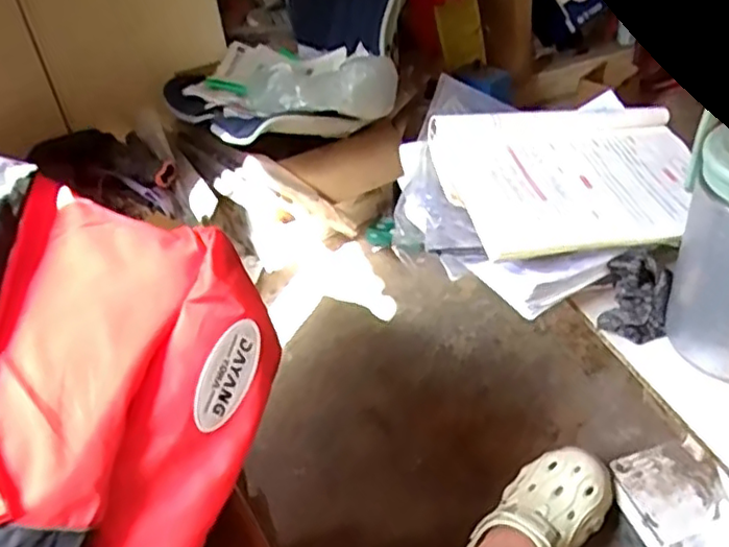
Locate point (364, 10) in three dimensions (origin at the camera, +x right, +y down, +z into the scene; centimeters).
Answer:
(0.0, -55.3, 142.9)

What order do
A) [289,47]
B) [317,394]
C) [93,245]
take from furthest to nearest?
[289,47], [317,394], [93,245]

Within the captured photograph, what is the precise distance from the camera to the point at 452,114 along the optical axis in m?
0.766

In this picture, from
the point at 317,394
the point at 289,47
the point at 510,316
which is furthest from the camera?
the point at 289,47

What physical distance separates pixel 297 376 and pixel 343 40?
717 mm

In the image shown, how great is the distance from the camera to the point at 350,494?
1.009 metres

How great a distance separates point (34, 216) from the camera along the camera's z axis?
23.24 inches

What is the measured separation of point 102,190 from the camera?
114.5cm

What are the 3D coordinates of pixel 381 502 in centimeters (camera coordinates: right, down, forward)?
(2.4, 33.6, 99.4)

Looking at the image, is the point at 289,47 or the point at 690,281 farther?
the point at 289,47

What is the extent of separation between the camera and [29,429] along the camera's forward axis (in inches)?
20.33

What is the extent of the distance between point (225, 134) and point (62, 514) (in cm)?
86.7

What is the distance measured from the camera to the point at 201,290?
56.4cm

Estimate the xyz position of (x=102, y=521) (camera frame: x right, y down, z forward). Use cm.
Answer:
(-20.4, 19.3, 52.8)

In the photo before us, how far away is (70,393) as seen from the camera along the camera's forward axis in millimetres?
534

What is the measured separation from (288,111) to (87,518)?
826mm

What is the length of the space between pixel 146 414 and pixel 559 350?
86.1 cm

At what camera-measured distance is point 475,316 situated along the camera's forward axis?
1.324m

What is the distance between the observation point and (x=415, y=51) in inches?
63.41

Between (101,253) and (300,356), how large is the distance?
0.706m

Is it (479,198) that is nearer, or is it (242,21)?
(479,198)

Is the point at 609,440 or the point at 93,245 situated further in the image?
the point at 609,440

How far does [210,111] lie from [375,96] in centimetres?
32.4
